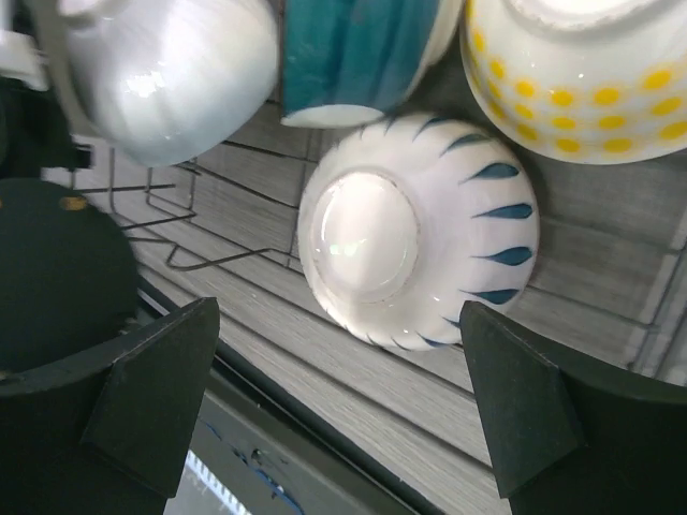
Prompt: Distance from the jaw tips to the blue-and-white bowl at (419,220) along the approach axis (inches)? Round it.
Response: 1 inch

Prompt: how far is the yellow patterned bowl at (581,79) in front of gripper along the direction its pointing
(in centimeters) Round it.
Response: 4 centimeters

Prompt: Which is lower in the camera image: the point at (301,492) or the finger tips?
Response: the point at (301,492)

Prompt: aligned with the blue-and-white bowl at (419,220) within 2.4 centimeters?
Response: no

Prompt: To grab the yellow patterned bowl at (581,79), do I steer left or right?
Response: right

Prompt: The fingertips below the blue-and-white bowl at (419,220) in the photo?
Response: yes

